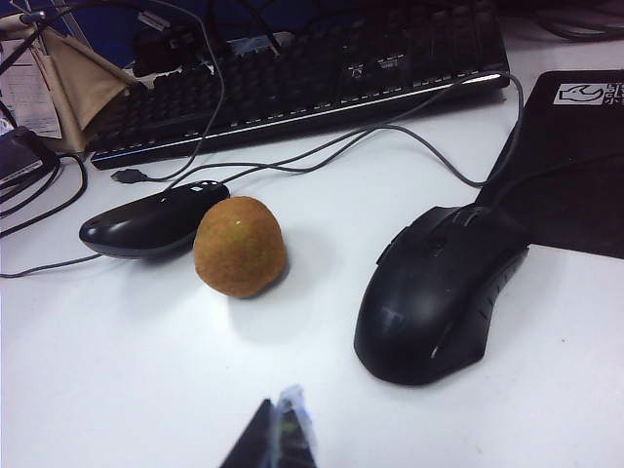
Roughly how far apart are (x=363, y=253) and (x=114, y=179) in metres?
0.310

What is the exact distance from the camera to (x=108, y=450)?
0.232 meters

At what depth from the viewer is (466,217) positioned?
9.38 inches

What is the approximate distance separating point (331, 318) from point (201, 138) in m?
0.257

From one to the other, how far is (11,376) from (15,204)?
274 mm

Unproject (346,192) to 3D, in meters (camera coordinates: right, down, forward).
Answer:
(0.022, -0.031, 0.340)

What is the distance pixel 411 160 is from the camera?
34.6cm

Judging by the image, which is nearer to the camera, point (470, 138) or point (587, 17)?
point (470, 138)

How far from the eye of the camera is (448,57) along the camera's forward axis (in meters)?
0.370

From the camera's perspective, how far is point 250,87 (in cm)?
44.2

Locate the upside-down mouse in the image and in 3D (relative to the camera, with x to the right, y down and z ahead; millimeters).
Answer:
(151, 222), at (-118, -7, 316)

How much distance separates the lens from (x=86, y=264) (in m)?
0.367

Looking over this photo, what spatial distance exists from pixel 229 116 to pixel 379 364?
299 mm

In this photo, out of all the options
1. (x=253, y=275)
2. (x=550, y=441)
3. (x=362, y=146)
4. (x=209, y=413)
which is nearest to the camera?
(x=550, y=441)

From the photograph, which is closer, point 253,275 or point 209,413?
point 209,413

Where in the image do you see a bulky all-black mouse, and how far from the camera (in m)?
[440,292], 0.207 m

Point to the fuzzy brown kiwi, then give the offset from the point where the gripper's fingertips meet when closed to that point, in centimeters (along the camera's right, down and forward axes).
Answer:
[238, 245], offset (-3.7, -3.0, 16.2)

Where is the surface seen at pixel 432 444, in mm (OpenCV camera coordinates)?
(49, 90, 190)

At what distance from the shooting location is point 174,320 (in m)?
0.290

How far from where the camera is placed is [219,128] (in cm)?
43.2
